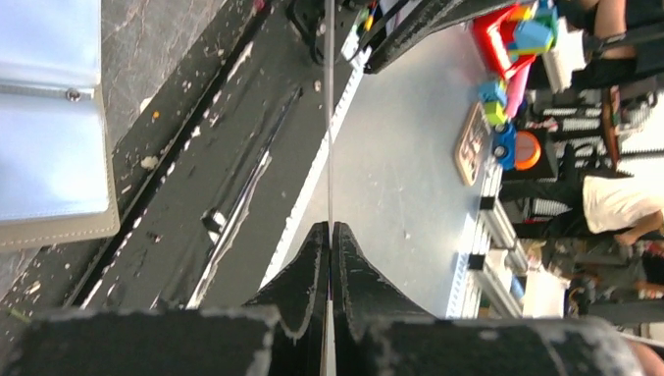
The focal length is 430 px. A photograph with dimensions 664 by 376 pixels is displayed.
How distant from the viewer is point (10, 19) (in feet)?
0.66

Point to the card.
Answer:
(330,104)

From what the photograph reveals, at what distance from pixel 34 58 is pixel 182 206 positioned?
0.12m

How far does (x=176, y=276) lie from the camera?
0.932ft

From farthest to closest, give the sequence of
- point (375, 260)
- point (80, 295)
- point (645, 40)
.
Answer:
point (645, 40) > point (375, 260) > point (80, 295)

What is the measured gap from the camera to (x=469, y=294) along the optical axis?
677 mm

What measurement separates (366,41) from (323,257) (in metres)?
0.41

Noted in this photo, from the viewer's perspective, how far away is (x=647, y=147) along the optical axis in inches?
138.29

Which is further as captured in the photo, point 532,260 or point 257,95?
point 532,260

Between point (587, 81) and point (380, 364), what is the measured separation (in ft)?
5.36

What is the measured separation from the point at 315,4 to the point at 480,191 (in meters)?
0.47

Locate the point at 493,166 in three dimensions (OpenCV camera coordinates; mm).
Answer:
(306, -41, 799)

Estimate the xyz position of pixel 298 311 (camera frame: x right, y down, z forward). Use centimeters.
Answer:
(-0.6, 2.1, 7.3)

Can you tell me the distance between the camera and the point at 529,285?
33.76 inches

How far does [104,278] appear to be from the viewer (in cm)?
24.9

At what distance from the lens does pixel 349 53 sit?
446mm

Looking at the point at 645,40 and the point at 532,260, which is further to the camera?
the point at 645,40

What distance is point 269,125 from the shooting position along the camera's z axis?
354 millimetres
